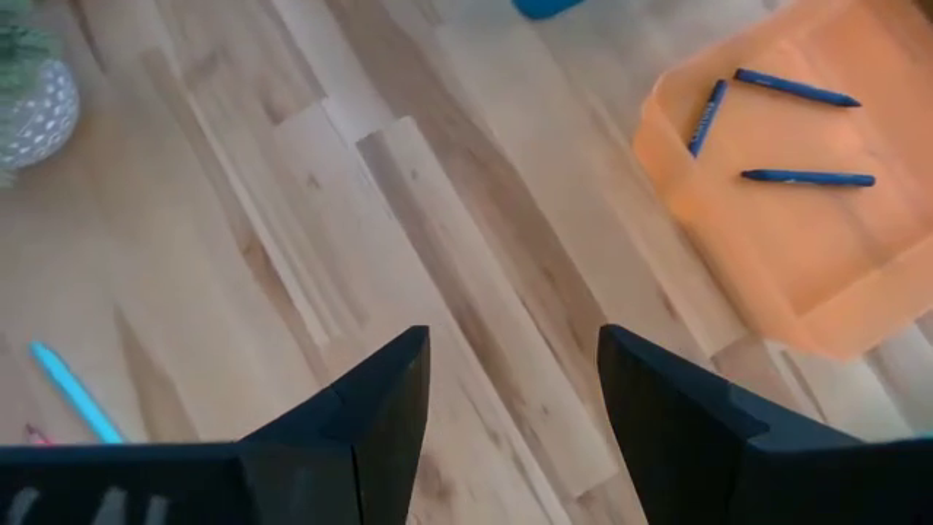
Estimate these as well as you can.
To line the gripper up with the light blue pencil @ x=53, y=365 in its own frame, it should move 29.0 centimeters to the left and 11.5 centimeters down.
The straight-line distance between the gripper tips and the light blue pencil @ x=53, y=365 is 35.5 centimeters.
